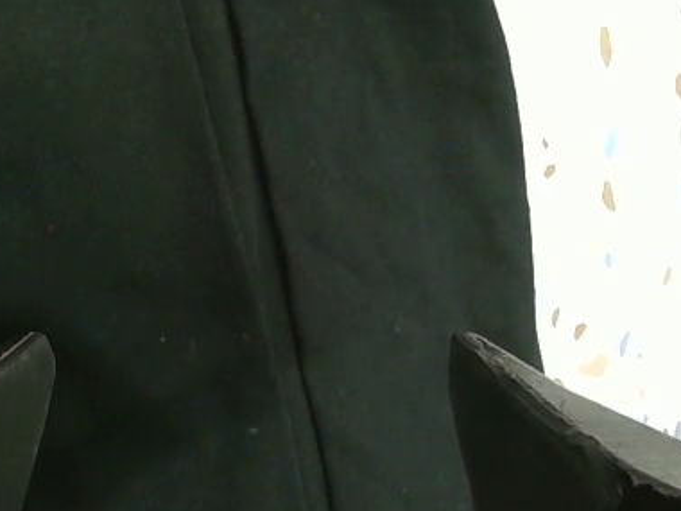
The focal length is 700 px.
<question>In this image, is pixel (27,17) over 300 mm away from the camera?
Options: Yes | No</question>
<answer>No</answer>
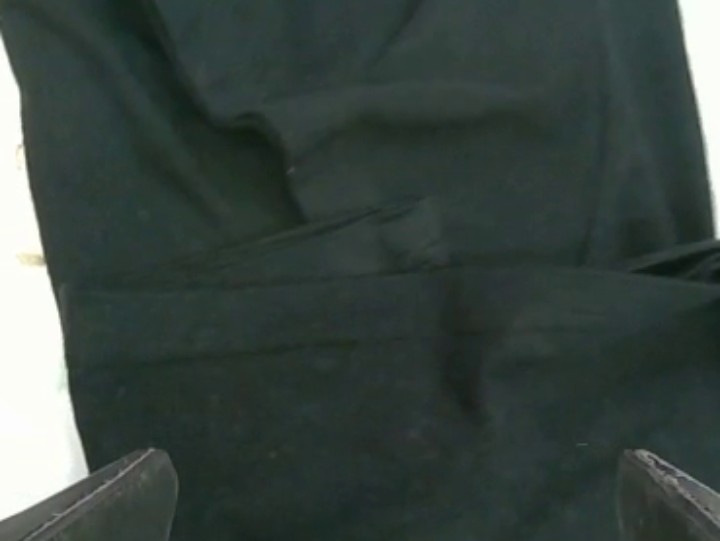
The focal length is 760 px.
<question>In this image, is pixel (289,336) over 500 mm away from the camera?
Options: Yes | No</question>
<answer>No</answer>
